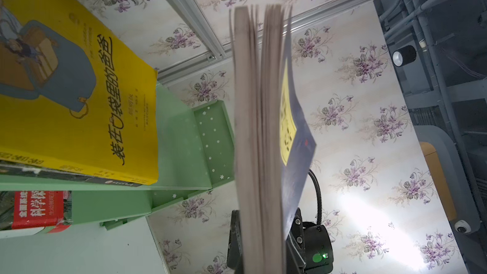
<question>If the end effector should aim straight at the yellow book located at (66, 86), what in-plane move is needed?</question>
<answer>Left: 15.3 cm, then up: 4.6 cm</answer>
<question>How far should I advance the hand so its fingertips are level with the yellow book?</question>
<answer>9.3 cm</answer>
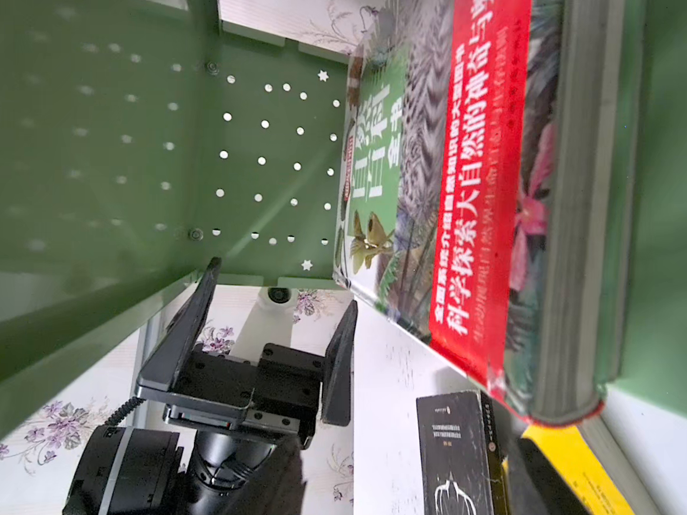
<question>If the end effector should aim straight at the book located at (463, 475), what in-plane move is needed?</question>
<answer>Right: 5.9 cm, then down: 24.4 cm</answer>
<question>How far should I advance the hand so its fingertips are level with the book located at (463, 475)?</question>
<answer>16.2 cm</answer>
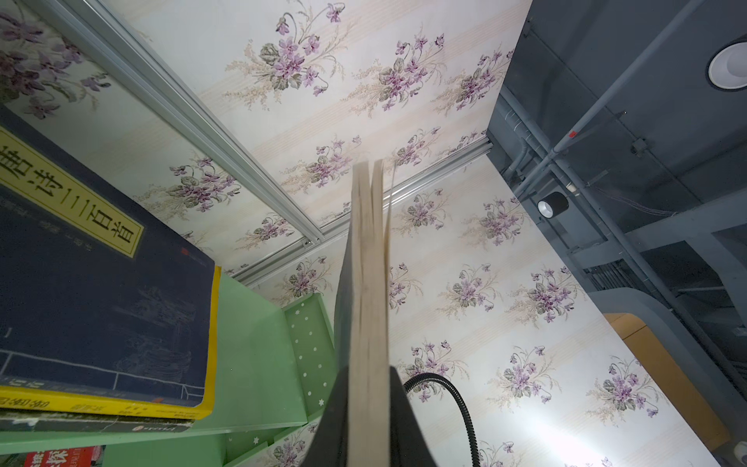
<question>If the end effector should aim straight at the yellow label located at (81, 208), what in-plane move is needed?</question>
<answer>Left: 19.5 cm, then up: 2.0 cm</answer>
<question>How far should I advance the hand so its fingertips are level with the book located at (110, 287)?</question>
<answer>7.9 cm</answer>
